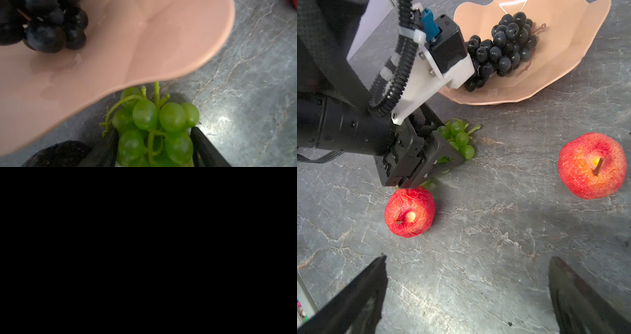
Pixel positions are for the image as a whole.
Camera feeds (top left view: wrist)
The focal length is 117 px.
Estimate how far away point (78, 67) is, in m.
0.083
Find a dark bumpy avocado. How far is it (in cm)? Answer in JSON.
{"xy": [55, 157], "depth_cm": 7.7}
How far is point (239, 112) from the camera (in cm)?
10.4
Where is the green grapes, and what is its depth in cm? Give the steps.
Position in the image: (145, 115)
Opposite edges: (132, 113), (158, 115)
Apparent size = √((158 − 132)² + (115 − 113)²) = 26 px
Real size ≈ 1.8 cm
Depth = focal length × real size / apparent size = 117 × 1.8 / 26 = 8.1 cm
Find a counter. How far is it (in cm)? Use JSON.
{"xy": [253, 91], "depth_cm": 10.3}
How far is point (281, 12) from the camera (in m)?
0.102
